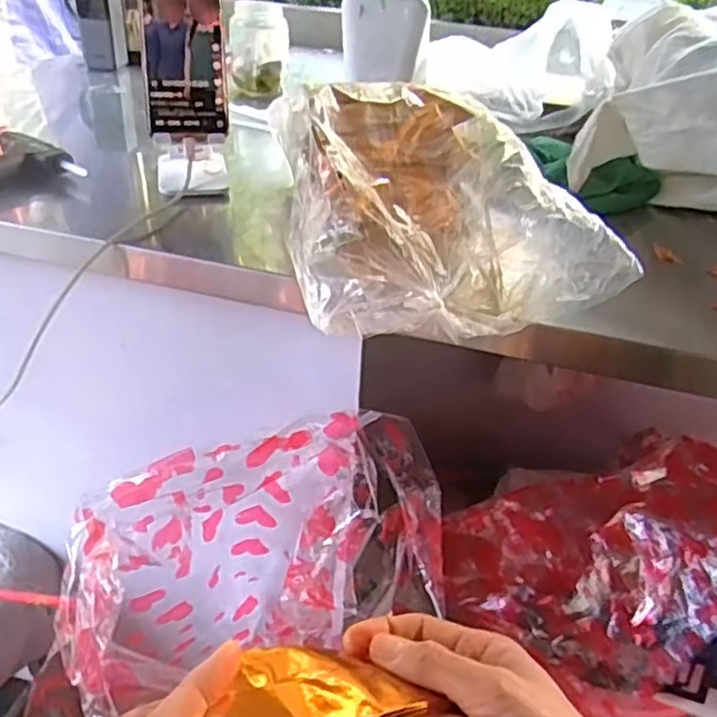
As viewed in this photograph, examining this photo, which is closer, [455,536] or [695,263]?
[695,263]

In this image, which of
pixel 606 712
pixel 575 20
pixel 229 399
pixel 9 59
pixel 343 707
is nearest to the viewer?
pixel 343 707

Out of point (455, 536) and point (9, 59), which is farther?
point (9, 59)

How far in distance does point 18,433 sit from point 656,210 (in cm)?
69.8

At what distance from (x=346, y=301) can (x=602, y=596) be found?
64.0cm

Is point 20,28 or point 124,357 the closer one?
point 124,357

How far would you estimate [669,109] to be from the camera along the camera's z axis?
57.8 cm

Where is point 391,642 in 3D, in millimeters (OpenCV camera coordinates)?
(15, 132, 328)

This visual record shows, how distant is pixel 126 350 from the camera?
2.103 ft

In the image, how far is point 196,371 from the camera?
62.6cm

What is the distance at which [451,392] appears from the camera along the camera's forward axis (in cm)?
140.9

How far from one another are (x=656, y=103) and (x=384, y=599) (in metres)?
0.45

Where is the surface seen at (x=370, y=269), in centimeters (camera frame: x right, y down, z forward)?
(0.7, -5.5, 43.4)

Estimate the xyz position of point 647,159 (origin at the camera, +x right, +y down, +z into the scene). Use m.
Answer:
(0.257, -0.176, 0.626)

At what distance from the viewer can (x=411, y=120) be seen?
590mm

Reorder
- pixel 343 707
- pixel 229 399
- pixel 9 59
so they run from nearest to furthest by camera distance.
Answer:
pixel 343 707 → pixel 229 399 → pixel 9 59

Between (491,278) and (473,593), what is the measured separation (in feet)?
1.91

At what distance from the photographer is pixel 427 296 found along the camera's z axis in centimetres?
42.7

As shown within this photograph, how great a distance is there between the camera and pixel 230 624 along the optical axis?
0.74 metres

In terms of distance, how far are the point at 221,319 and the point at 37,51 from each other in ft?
4.79

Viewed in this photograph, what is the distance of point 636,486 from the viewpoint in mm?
922

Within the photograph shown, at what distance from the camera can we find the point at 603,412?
1264 millimetres

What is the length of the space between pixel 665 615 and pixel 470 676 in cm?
67.4
